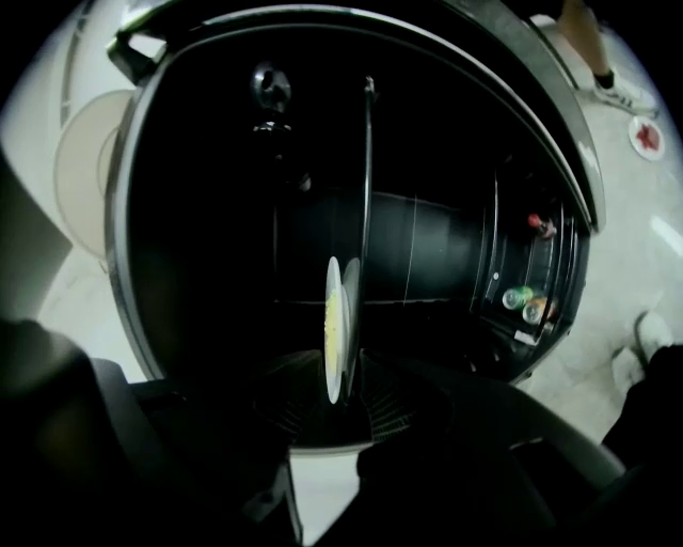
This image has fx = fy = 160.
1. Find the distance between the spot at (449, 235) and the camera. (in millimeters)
401 mm
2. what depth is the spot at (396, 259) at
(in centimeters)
39.8 cm
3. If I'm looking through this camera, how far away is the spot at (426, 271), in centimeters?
41.6 cm
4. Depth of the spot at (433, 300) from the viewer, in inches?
17.0 in
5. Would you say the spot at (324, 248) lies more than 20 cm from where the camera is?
yes
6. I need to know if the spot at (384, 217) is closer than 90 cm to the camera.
yes
